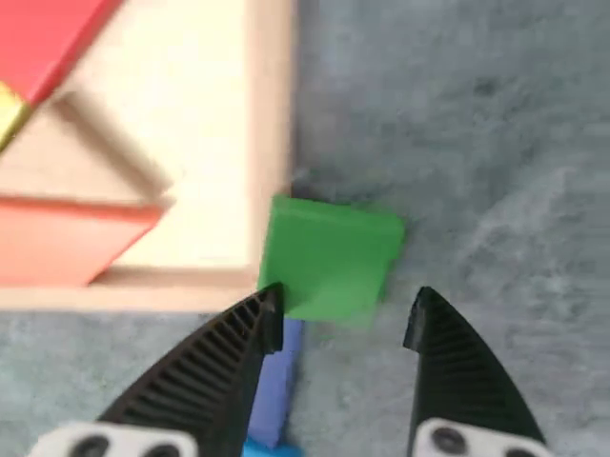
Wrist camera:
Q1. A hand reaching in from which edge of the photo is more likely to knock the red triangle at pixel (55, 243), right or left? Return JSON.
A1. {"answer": "left"}

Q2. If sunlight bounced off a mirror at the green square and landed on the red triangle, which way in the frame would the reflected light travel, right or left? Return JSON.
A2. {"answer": "left"}

